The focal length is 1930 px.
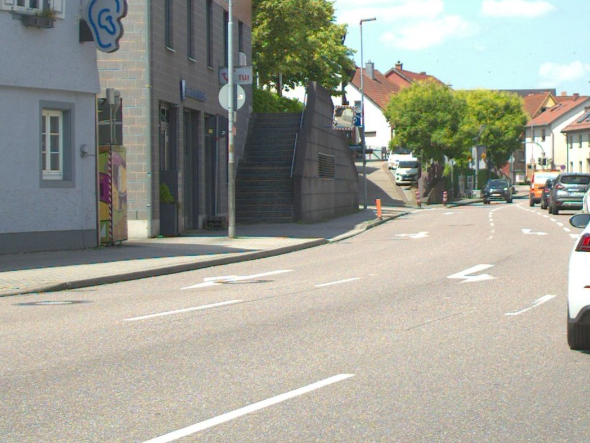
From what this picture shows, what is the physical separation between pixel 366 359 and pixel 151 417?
3.79 m

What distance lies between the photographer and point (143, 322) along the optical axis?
18780 mm

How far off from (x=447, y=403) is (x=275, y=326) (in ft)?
18.8

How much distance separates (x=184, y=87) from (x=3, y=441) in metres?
32.8

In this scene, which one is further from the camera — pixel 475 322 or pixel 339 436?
pixel 475 322

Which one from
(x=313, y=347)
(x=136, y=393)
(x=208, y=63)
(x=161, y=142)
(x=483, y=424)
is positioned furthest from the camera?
(x=208, y=63)

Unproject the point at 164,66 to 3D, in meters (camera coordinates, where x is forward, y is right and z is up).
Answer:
(41.35, -2.81, 3.32)

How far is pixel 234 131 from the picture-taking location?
161 ft

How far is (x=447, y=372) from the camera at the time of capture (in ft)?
46.6

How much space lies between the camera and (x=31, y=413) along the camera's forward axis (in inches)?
461

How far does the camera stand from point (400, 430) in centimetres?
1116

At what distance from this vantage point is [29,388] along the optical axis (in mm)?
13060

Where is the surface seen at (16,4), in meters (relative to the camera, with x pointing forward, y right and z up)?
(31.13, -4.50, 3.49)

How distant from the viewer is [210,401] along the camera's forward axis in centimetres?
1236

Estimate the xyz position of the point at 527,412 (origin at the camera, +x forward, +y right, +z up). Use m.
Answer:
(12.00, 1.44, -1.18)

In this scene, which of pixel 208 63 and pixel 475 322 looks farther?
pixel 208 63

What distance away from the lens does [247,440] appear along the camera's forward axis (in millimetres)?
10723

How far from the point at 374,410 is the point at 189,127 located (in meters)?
33.4

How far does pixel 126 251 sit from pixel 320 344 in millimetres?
17271

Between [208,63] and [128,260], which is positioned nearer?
[128,260]

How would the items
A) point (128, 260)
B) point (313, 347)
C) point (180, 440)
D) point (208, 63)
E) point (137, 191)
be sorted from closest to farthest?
point (180, 440) → point (313, 347) → point (128, 260) → point (137, 191) → point (208, 63)

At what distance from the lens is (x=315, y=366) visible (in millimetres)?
14553

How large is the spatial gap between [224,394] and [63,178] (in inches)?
818
